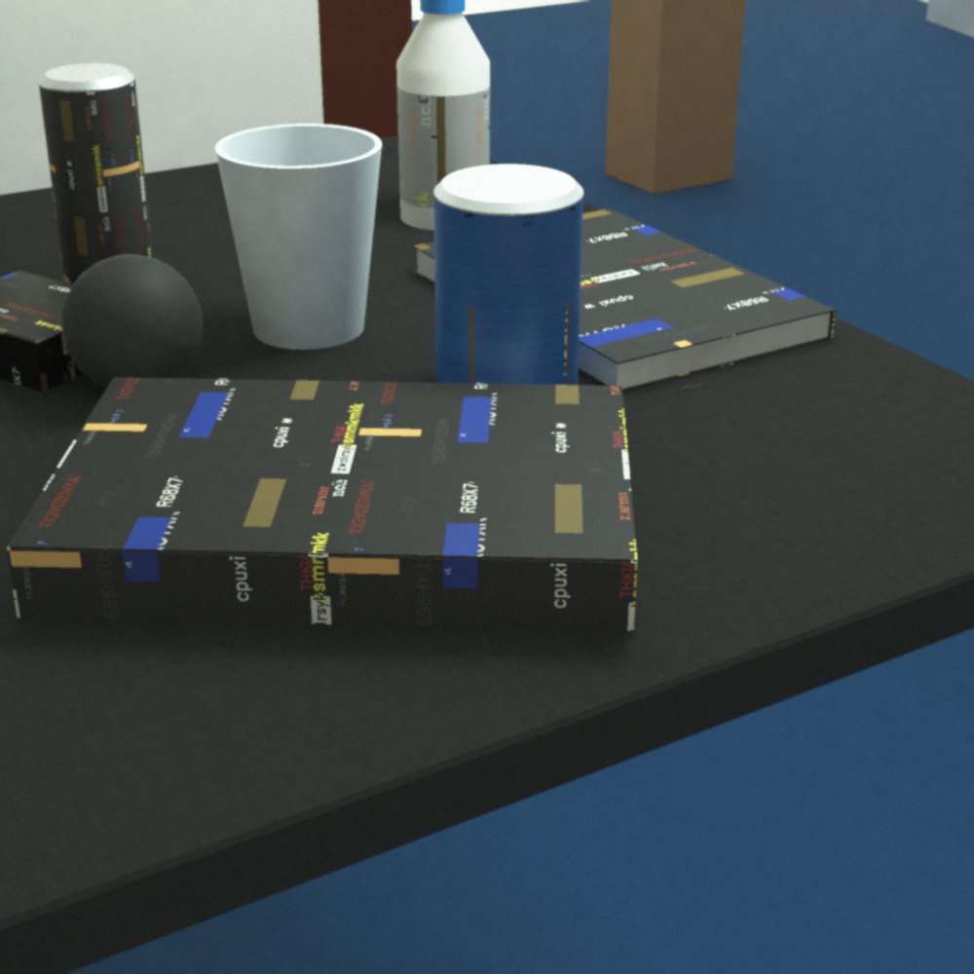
### Find which of the can near 507,276 and the spot at pixel 442,78 lies farther from the camera.
spot at pixel 442,78

### Identify the one closer to the camera: the cup near 303,228 or the spot at pixel 829,220.
cup near 303,228

### Is the spot at pixel 413,83 nearer to the camera than the book near 672,307, or the other way round?
book near 672,307

